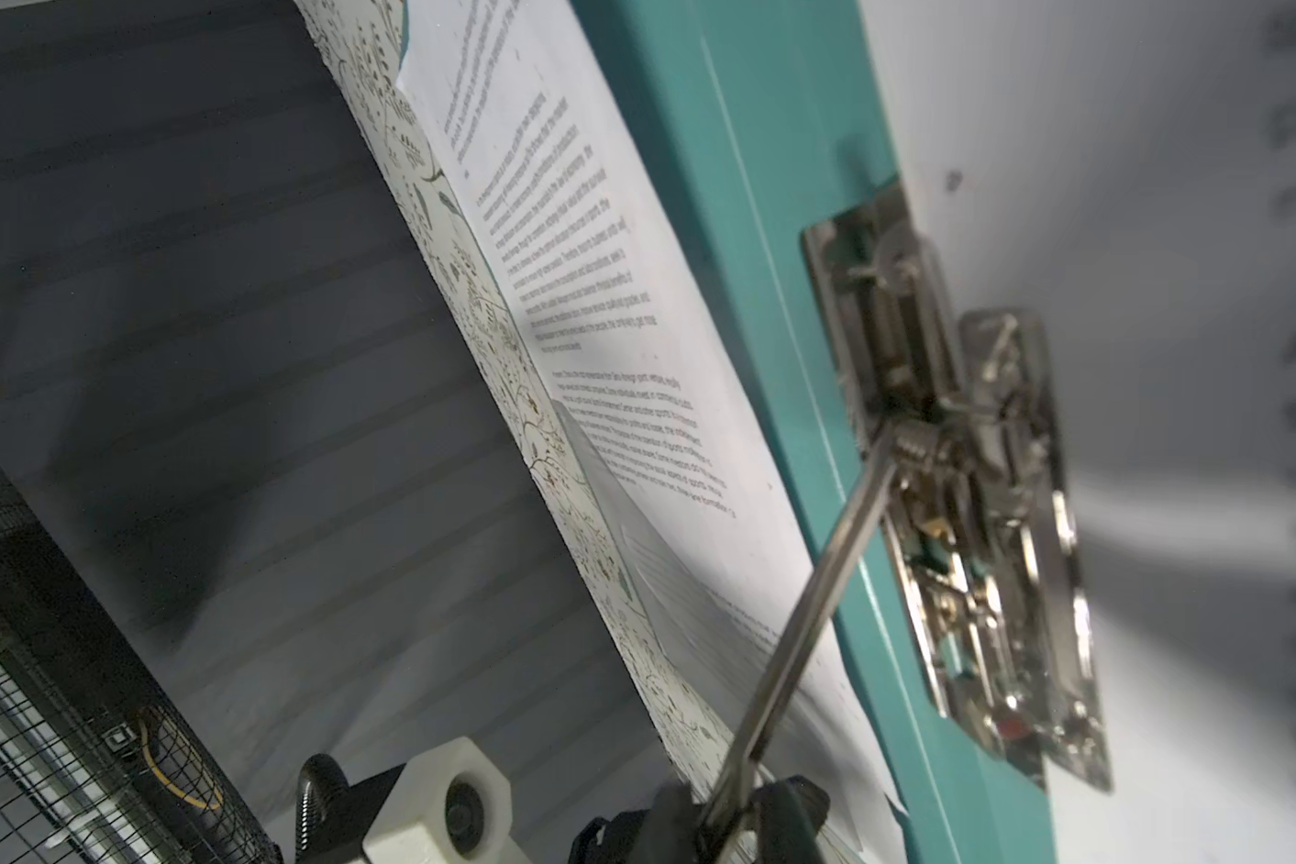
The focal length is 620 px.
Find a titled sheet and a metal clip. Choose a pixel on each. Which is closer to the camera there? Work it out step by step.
Titled sheet: pixel (504, 85), depth: about 17.2 cm
Metal clip: pixel (980, 526), depth: about 8.6 cm
Compare the depths: 8.6 < 17.2
Answer: metal clip
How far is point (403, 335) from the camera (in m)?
0.521
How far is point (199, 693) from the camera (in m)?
0.481
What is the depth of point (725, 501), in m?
0.178
